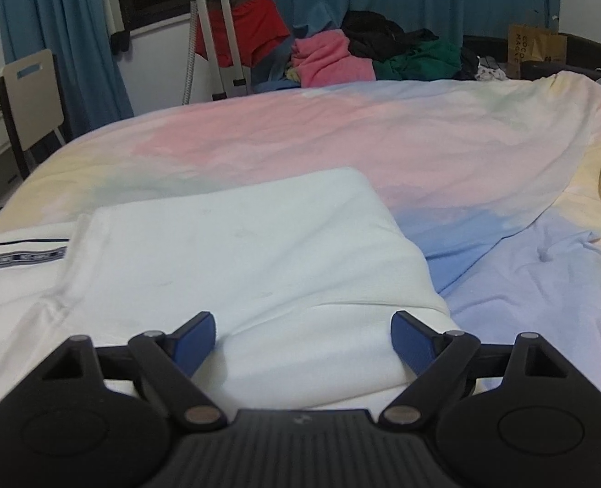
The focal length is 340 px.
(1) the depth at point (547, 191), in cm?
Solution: Depth: 30.3 centimetres.
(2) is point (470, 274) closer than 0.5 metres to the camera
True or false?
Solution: true
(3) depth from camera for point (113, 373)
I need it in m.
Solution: Point (113, 373) sits about 0.079 metres away.
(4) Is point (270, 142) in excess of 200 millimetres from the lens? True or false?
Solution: true
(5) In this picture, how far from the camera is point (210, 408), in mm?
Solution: It's roughly 59 millimetres from the lens.
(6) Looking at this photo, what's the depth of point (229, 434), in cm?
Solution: Estimated at 5.2 centimetres.
